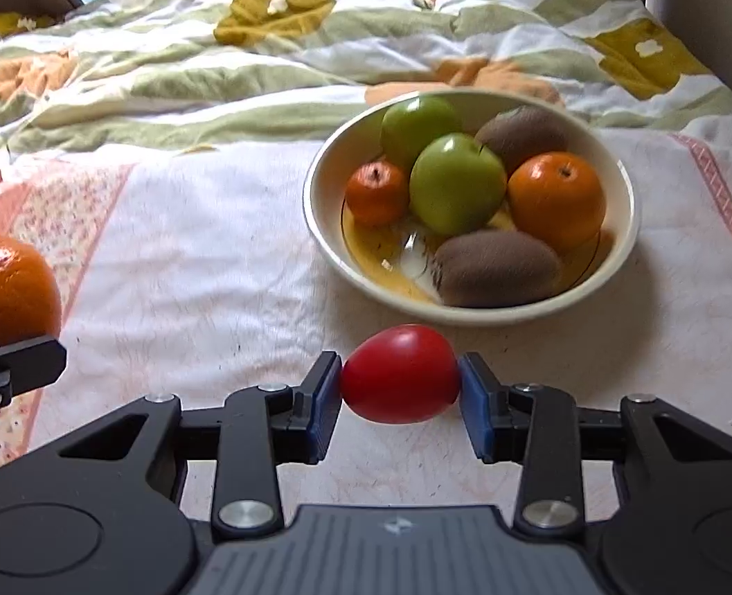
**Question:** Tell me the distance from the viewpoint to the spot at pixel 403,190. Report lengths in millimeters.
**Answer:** 300

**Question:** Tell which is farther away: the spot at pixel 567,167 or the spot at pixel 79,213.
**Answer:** spot at pixel 79,213

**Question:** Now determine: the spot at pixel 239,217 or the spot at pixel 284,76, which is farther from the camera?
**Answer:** spot at pixel 284,76

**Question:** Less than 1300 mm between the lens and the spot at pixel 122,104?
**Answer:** Yes

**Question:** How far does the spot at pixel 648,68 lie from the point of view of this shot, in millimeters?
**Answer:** 694

